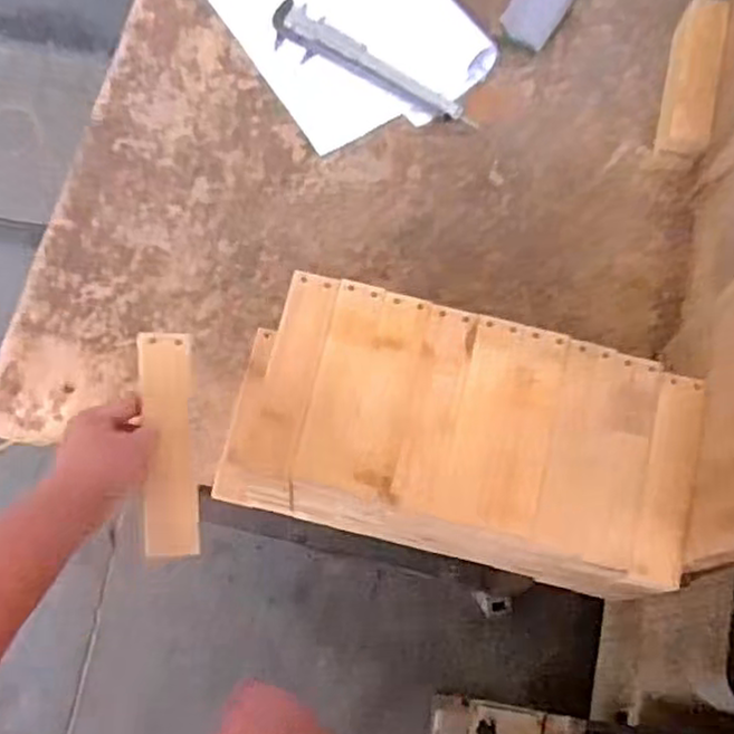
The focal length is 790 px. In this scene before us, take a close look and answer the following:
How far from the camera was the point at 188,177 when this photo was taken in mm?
922

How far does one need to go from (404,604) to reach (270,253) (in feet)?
2.269

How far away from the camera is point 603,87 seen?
0.972 metres

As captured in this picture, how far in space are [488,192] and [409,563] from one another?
0.650 m

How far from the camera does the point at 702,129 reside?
35.29 inches

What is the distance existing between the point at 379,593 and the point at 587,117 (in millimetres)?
786

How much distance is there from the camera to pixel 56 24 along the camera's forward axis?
6.287ft

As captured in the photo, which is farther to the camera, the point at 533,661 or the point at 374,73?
the point at 533,661

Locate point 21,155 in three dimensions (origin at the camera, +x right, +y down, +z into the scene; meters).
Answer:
(-0.770, -0.455, 1.847)

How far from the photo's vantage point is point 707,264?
83.4 cm

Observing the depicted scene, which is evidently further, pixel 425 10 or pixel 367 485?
pixel 425 10

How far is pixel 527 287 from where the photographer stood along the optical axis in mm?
863

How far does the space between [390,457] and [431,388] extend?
2.79 inches

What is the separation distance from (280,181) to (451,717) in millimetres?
897

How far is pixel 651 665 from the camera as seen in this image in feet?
3.522

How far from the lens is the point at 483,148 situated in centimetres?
94.5

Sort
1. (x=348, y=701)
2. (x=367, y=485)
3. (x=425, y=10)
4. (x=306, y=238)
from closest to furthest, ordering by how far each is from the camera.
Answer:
(x=367, y=485) < (x=306, y=238) < (x=425, y=10) < (x=348, y=701)

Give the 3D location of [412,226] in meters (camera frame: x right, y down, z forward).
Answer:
(0.050, -0.148, 0.904)

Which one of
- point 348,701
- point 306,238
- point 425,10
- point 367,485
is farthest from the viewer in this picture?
point 348,701

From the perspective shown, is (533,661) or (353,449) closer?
(353,449)

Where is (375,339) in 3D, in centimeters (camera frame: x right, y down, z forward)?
(0.8, -2.0, 68.6)

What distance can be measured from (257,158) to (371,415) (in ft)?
1.323

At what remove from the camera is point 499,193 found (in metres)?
0.920
